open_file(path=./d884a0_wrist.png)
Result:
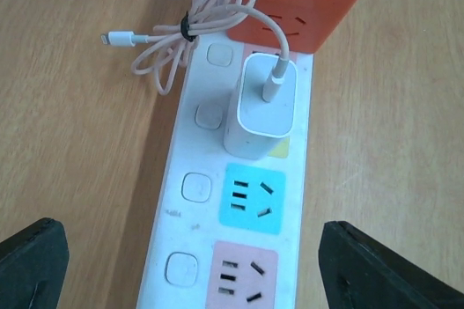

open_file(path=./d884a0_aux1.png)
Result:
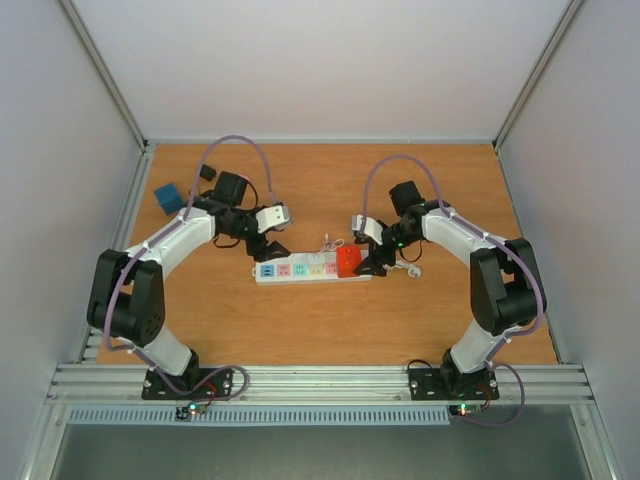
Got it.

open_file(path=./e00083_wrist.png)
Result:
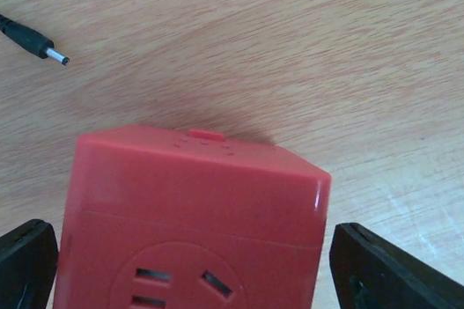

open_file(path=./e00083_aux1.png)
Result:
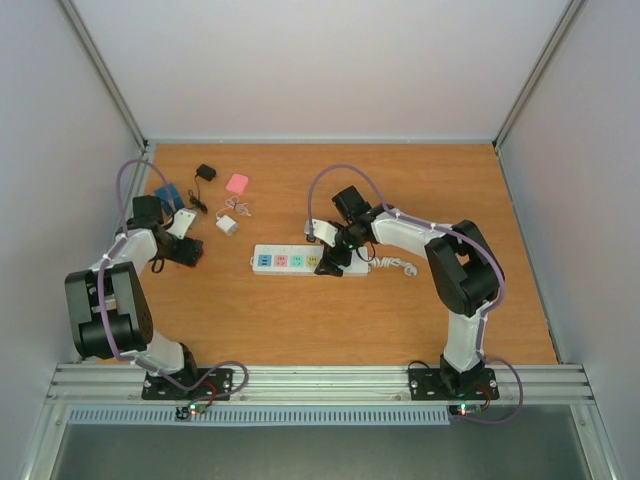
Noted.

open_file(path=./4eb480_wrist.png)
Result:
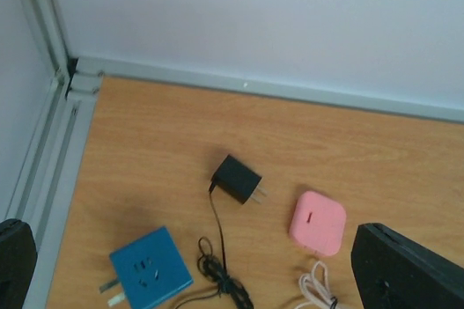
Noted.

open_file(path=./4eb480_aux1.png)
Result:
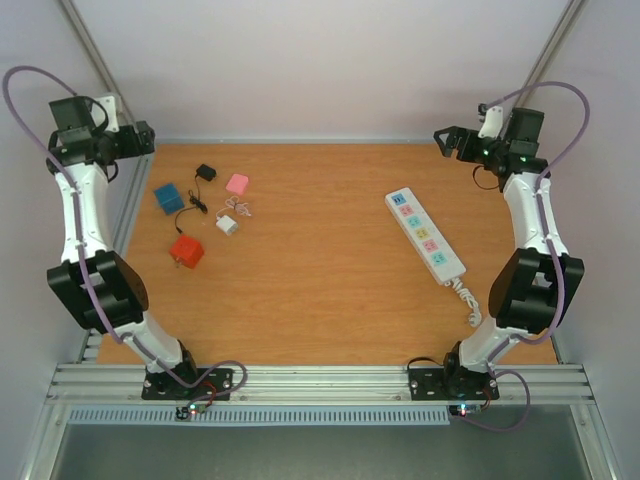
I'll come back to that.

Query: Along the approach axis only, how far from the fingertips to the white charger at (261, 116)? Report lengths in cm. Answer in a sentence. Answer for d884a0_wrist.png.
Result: I'd say 7.2 cm.
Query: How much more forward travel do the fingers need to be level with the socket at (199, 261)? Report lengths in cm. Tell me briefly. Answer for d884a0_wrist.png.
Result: About 5.4 cm, forward only.
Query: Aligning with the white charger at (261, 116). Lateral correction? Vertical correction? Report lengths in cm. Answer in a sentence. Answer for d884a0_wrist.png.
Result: Slide 3.0 cm to the right and 0.4 cm up.
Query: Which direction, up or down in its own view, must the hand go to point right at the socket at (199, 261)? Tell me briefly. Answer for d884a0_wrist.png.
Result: Down, as the camera sees it.
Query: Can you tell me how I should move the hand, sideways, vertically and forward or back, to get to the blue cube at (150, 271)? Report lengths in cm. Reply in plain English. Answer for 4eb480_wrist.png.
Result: Approximately 4.0 cm to the left, 18.6 cm down and 14.5 cm forward.
